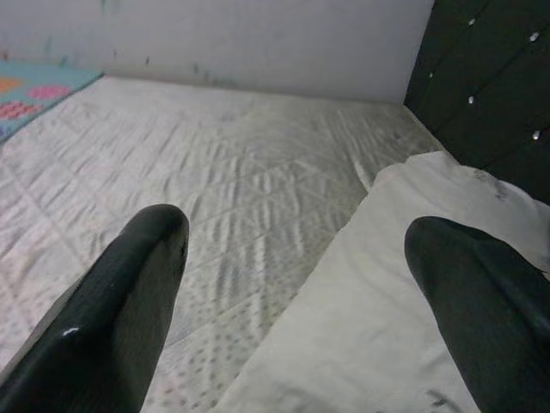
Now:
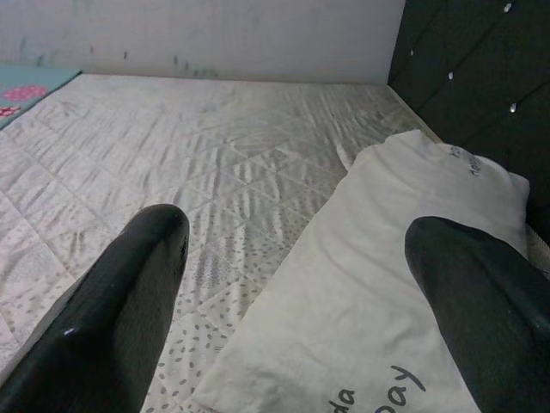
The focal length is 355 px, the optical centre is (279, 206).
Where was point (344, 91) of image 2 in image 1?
[361, 109]
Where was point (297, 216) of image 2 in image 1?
[317, 230]
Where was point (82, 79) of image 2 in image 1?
[103, 81]
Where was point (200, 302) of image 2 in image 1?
[221, 312]
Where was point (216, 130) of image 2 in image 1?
[236, 139]
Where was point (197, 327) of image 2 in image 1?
[218, 337]
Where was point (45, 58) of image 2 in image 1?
[68, 60]
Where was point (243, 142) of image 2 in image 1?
[262, 153]
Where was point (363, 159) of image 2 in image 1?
[385, 177]
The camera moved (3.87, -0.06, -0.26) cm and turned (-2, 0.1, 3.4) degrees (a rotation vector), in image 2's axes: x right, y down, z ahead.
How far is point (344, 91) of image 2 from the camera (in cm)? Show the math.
Match in image 1: (361, 109)
Lens distortion: small
With the camera's turn undone = (361, 109) rotated by (2, -0.1, -3.4) degrees = (355, 91)
Shift in x = 355 - 344 = 11 px
Pixels from centre = 355 - 279 = 76 px
Depth = (focal length * move right - pixels from centre * move ahead) / shift = (355 * 3.87 - 76 * (-0.26)) / 11 = (1373.85 - (-19.76)) / 11 = 1393.61 / 11 = 126.7 cm
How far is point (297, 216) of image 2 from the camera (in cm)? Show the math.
Match in image 1: (317, 230)
Lens distortion: small
With the camera's turn undone = (317, 230) rotated by (2, -0.1, -3.4) degrees = (317, 215)
Shift in x = 317 - 297 = 20 px
Pixels from centre = 317 - 279 = 38 px
Depth = (focal length * move right - pixels from centre * move ahead) / shift = (355 * 3.87 - 38 * (-0.26)) / 20 = (1373.85 - (-9.88)) / 20 = 1383.73 / 20 = 69.2 cm
